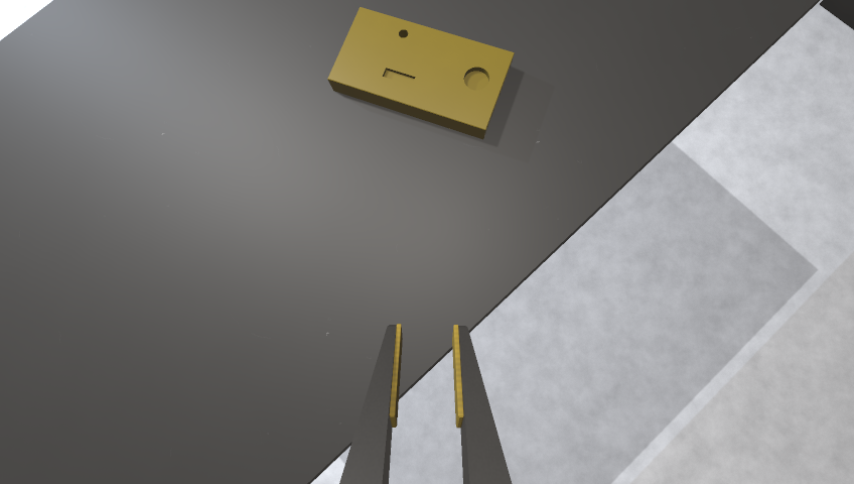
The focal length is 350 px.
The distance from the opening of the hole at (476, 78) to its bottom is 0.2 inches.
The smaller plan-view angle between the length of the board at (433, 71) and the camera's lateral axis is 21 deg.
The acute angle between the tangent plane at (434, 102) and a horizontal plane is 0 deg.
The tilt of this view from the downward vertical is 10 deg.
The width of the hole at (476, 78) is 0.9 inches.
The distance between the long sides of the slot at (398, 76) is 0.3 inches.
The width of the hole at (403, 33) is 0.3 inches.
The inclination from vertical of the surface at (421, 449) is 90 deg.
